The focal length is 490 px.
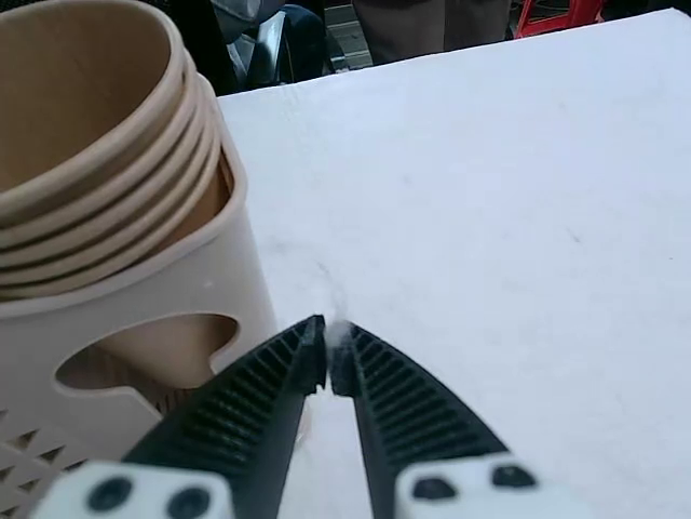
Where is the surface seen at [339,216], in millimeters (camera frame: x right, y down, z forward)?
(0, -22, 319)

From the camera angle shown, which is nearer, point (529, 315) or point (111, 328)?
point (111, 328)

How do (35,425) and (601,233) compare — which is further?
(601,233)

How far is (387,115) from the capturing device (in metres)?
0.379

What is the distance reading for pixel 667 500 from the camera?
0.209m

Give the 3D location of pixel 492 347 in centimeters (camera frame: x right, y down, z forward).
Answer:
(8.0, 5.0, 25.7)

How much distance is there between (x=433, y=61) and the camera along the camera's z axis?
418 mm

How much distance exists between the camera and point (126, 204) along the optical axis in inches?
3.76

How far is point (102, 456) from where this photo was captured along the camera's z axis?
166 mm

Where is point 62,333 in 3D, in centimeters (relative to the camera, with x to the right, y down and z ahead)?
(-6.3, 1.9, 11.2)

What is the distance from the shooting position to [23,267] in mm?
95

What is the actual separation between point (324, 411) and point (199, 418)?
159 mm

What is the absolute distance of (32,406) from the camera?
131mm

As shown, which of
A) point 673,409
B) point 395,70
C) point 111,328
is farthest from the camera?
point 395,70

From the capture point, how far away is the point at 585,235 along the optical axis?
0.297m

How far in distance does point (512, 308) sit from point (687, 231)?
0.123 m

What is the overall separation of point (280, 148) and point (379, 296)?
14.7cm

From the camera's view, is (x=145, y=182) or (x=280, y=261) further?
(x=280, y=261)

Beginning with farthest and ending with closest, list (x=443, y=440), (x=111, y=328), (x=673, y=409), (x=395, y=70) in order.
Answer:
1. (x=395, y=70)
2. (x=673, y=409)
3. (x=111, y=328)
4. (x=443, y=440)

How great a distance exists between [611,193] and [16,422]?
33.0cm

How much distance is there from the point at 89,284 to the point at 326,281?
0.628 ft

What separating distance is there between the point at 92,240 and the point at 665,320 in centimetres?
27.7

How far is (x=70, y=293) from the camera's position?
102mm
